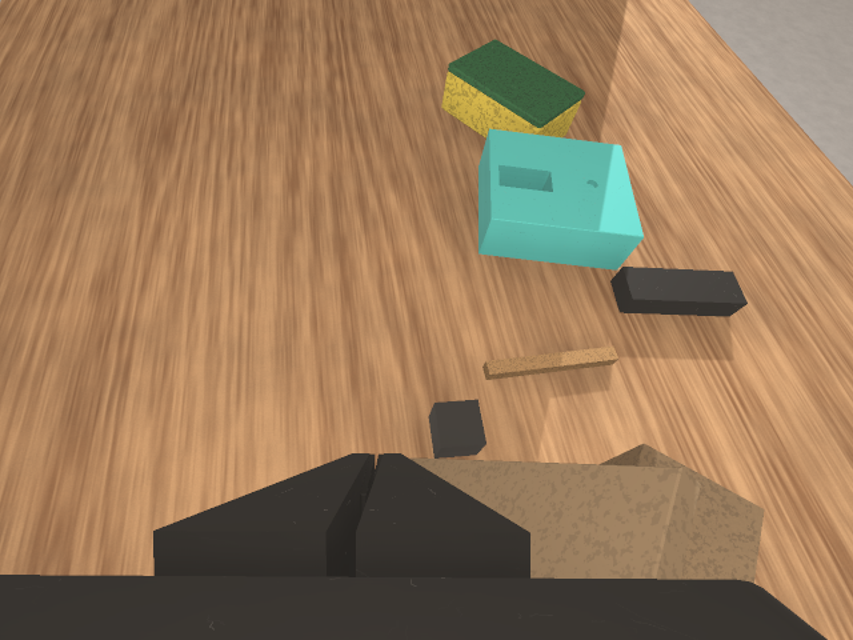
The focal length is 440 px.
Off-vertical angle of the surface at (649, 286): 90 deg
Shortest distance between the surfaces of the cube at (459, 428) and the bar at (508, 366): 0.024 m
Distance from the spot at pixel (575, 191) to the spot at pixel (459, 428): 0.183 m
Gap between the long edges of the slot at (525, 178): 0.020 m
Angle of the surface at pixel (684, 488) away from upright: 66 deg
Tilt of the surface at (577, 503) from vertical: 25 deg
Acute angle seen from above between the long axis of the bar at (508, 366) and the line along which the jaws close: 9 deg
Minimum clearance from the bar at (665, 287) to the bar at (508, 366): 0.034 m
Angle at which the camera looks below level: 59 deg
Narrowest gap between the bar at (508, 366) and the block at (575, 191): 0.067 m
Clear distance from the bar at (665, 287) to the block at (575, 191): 0.010 m
